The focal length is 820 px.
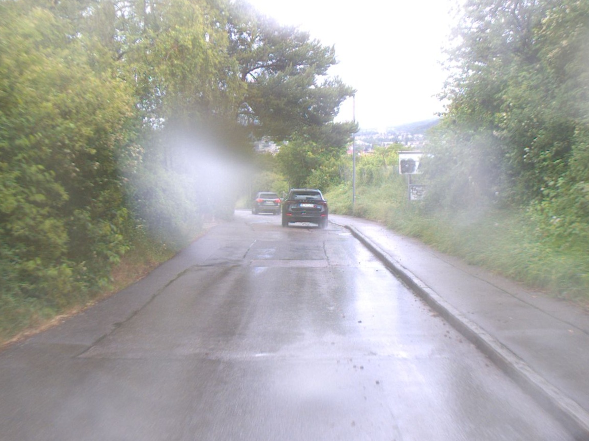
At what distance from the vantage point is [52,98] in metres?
10.1

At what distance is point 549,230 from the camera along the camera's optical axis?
12.4 m

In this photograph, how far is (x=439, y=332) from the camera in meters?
8.90

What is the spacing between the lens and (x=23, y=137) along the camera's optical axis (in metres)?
9.47

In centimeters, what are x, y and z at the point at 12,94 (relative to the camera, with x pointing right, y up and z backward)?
(-310, 133, -910)

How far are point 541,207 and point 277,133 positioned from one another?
79.1 feet

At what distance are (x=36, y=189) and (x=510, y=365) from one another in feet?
18.6

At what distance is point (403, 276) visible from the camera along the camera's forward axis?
48.0ft

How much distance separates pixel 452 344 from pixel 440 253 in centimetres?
907

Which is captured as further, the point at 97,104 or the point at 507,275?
the point at 507,275

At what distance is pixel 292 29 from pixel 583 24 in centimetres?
2403

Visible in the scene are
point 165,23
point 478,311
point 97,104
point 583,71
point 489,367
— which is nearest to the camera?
point 489,367

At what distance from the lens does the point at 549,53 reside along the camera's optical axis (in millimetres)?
16229

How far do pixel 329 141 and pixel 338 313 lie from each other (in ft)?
95.5

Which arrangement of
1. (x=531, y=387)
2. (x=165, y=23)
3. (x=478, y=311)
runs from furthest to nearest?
(x=165, y=23) > (x=478, y=311) > (x=531, y=387)

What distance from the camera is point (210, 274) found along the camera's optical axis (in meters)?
15.1

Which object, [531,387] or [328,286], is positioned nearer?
[531,387]

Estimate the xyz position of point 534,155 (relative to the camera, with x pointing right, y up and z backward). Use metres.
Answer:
(4.65, 1.20, -15.77)

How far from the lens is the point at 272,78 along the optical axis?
36.9 metres

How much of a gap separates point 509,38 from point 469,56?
2.55 meters

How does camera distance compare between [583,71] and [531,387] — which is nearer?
[531,387]

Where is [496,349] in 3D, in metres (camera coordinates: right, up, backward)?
(1.84, -1.12, -7.48)

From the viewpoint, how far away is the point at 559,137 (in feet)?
49.4
